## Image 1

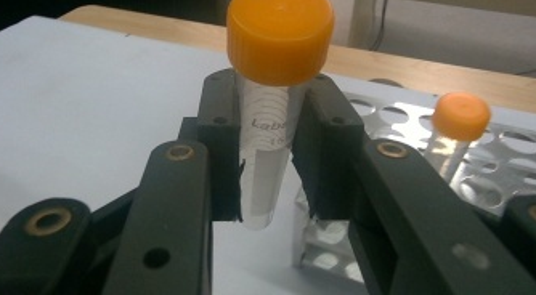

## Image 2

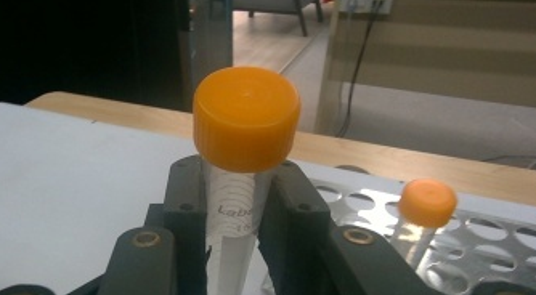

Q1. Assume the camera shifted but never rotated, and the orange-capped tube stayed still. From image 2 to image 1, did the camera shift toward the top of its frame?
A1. no

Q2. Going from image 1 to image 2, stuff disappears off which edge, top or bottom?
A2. bottom

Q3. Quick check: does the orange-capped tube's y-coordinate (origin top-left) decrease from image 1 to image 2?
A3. no

